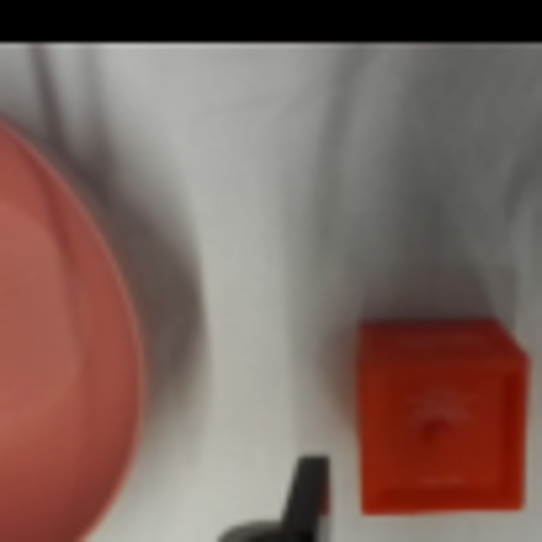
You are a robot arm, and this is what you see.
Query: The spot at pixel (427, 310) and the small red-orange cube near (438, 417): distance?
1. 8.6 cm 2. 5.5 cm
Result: 2
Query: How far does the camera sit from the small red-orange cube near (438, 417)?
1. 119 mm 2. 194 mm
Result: 2
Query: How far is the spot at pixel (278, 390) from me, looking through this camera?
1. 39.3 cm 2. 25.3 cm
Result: 2
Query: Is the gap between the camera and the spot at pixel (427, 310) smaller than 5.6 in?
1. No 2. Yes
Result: 1
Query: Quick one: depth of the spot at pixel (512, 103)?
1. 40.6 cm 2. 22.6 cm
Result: 2
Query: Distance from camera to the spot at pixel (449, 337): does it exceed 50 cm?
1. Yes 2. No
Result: 2
